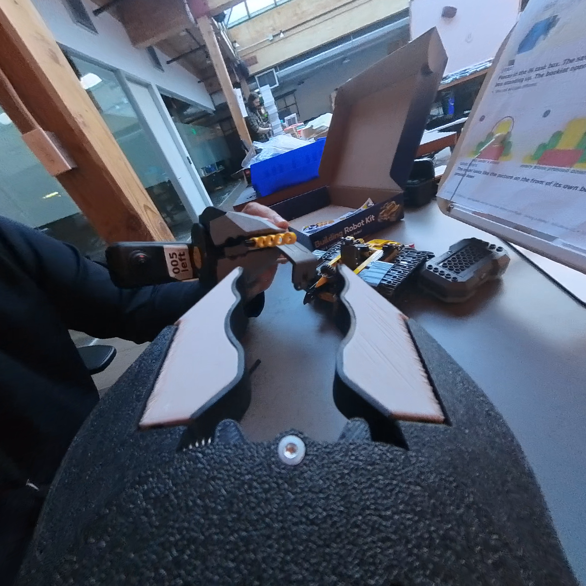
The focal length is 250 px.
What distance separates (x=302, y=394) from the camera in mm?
264

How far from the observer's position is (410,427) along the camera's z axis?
6.0 cm

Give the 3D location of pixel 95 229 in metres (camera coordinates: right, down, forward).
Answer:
(-0.743, -0.240, 0.927)

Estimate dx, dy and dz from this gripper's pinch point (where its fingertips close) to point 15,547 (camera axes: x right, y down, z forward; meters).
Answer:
(-0.274, 0.265, 0.090)

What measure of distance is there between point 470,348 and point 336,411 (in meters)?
0.15

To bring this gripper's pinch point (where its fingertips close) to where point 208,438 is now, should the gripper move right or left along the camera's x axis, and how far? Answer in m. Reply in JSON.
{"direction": "left", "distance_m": 0.022}

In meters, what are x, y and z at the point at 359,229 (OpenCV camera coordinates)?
(0.135, -0.130, 0.501)

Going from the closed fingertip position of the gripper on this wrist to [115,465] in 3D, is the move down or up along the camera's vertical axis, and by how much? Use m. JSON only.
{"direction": "down", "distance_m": 0.051}

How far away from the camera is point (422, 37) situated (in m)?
0.42

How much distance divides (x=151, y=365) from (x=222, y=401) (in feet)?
0.09

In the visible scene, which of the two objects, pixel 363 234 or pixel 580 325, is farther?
pixel 363 234

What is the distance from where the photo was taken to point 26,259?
1.016 ft

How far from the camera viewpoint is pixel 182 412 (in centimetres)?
6.2

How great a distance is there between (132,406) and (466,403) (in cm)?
8.8

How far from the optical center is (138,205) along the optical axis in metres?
0.94

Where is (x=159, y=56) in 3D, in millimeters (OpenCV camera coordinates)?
(-2537, -4475, 4660)

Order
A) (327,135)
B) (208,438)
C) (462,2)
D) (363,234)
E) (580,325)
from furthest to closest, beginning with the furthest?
(462,2), (327,135), (363,234), (580,325), (208,438)

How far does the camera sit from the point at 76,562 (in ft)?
0.12

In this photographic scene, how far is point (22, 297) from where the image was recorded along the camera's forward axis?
0.30m

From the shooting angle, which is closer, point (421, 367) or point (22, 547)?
point (421, 367)

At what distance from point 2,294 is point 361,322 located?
405 mm

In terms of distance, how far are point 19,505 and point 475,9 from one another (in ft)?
12.11

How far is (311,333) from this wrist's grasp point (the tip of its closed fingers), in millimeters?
199

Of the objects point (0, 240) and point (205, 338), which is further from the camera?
point (0, 240)

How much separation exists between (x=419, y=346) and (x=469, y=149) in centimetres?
39.4

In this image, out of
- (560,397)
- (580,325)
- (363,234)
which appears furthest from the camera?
(363,234)

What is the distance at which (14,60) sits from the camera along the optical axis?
67.4 centimetres
